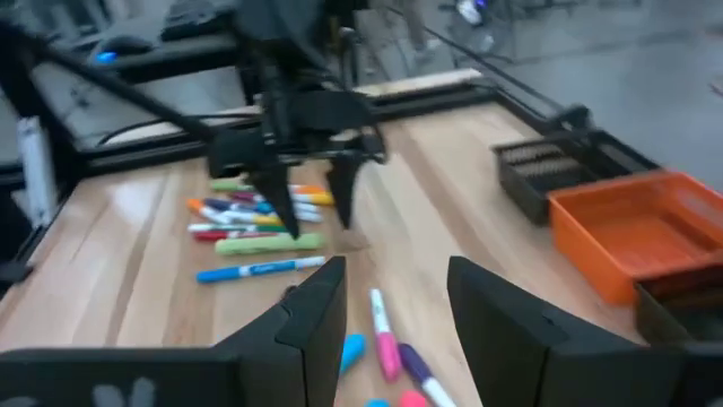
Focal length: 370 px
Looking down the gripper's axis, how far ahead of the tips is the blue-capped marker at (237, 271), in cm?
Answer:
24.2 cm
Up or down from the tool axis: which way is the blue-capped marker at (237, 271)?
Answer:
down
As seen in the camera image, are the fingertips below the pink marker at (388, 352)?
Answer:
no
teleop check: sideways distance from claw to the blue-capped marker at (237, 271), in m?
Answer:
left 0.144 m
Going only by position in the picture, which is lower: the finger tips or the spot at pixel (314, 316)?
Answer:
the spot at pixel (314, 316)
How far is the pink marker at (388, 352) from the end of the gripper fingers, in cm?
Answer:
21.9 cm
